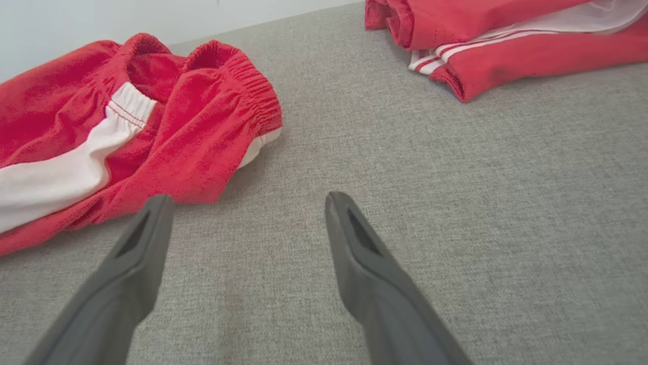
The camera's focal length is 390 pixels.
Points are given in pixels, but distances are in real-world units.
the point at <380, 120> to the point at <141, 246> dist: 6.5 inches
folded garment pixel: <544, 1>
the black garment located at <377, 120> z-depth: not in view
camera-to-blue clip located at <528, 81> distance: no blue clip in view
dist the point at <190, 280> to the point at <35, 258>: 3.7 inches
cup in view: no
